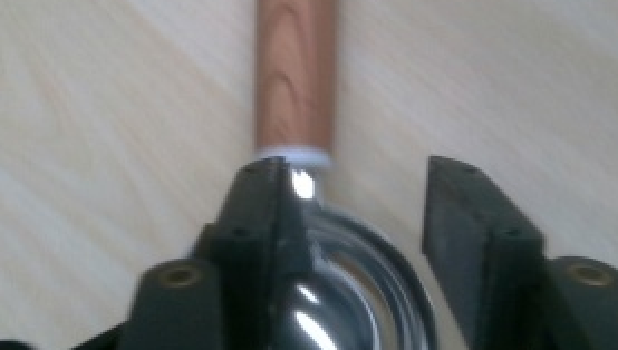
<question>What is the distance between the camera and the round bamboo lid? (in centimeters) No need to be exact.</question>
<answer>not in this picture</answer>
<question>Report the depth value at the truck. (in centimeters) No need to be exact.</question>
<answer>not in the image</answer>
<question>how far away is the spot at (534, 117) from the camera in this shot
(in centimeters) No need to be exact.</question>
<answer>15</answer>
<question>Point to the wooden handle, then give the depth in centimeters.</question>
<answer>(297, 18), 14 cm</answer>
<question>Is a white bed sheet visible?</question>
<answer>no</answer>
